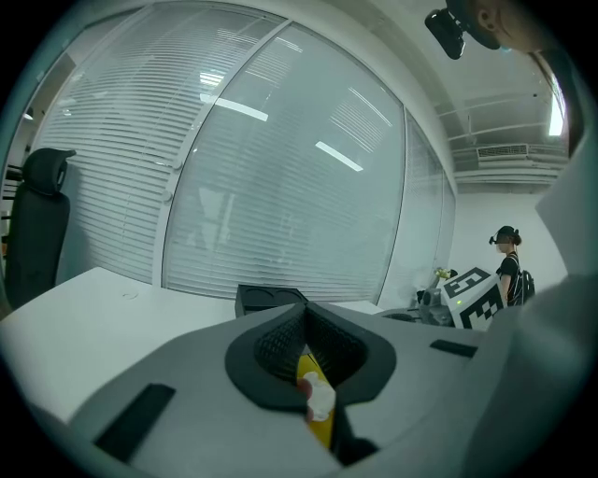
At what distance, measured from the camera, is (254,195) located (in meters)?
0.43

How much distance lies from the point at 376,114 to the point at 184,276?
47.98 inches

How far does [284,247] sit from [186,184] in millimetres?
378

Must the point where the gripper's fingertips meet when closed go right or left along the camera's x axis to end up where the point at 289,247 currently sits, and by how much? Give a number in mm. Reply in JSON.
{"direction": "left", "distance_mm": 49}

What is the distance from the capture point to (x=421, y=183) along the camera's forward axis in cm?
92.8

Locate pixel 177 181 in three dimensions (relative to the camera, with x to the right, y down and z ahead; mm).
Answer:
(-355, -160, 314)

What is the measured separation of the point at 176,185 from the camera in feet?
1.03

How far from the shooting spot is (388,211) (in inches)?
28.50

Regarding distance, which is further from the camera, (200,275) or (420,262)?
(420,262)

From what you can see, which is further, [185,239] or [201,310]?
[185,239]

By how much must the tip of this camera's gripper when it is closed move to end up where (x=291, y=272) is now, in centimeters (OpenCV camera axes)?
(-4.4, 7.8, 40.8)

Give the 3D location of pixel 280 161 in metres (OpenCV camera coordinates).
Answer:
(-0.068, -0.260, 0.451)

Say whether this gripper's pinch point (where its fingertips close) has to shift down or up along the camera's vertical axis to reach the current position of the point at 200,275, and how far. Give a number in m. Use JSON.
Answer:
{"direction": "down", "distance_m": 0.071}

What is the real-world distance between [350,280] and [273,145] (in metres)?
0.67

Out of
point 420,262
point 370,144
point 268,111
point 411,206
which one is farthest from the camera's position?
point 420,262

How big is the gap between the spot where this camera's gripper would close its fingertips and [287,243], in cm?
39.3

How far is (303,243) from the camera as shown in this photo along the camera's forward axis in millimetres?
524

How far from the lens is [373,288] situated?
2.451 feet

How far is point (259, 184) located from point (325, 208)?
26.6cm

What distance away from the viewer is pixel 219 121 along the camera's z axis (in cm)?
34.4

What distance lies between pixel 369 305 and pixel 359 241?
0.36 meters

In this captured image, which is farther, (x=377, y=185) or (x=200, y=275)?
(x=377, y=185)

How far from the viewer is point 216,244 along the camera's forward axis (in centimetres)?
40.0

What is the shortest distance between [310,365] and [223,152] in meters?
0.61

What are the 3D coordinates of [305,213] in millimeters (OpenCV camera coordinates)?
(16, -87, 512)

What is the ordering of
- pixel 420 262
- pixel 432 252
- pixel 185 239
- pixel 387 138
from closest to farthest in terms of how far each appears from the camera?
pixel 185 239, pixel 387 138, pixel 420 262, pixel 432 252

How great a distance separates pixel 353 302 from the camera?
66.8 cm
